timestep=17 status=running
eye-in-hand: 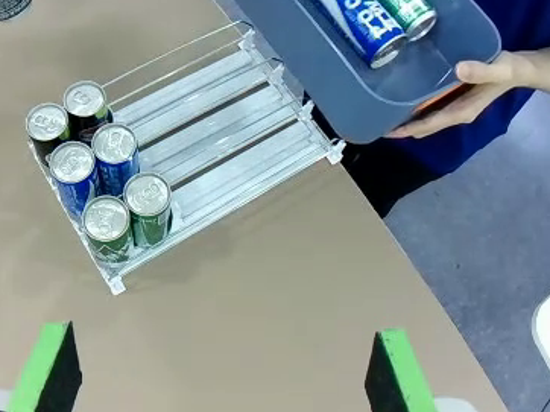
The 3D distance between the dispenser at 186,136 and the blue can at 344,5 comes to 31.2 centimetres.
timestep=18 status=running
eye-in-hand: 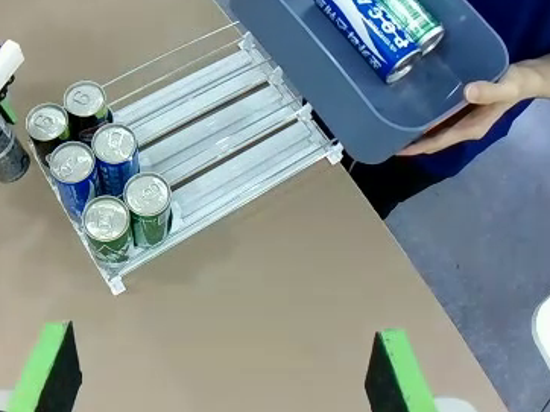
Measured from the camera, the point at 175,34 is 82.9 centimetres away.
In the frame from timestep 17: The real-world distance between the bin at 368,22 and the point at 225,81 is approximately 31.5 centimetres.
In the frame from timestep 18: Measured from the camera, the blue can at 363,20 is 58.0 centimetres away.
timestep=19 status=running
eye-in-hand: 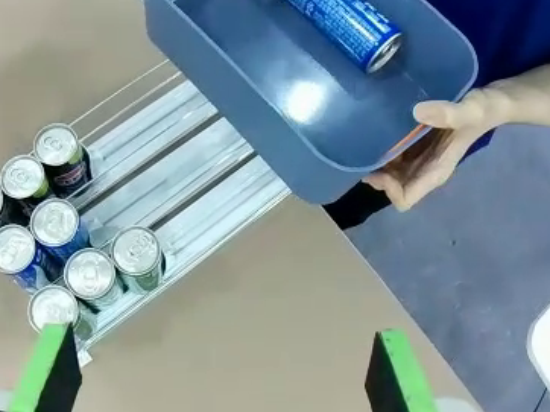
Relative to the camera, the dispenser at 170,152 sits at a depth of 72.2 centimetres.
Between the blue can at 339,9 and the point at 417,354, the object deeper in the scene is the point at 417,354.
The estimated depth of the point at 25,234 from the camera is 51.6 centimetres.
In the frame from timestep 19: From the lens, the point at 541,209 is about 187.8 centimetres away.
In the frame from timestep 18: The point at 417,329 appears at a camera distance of 73.0 centimetres.
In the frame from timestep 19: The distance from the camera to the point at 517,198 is 187.0 centimetres.
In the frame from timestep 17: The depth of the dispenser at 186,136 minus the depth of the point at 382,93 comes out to 19.9 centimetres.
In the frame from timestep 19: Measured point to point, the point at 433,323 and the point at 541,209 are 62.3 centimetres apart.
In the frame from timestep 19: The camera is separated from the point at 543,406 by 166.9 centimetres.
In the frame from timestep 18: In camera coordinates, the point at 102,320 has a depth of 65.6 centimetres.
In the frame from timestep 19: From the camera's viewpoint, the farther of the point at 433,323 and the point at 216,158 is the point at 433,323.
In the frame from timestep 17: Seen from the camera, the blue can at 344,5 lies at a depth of 55.5 centimetres.
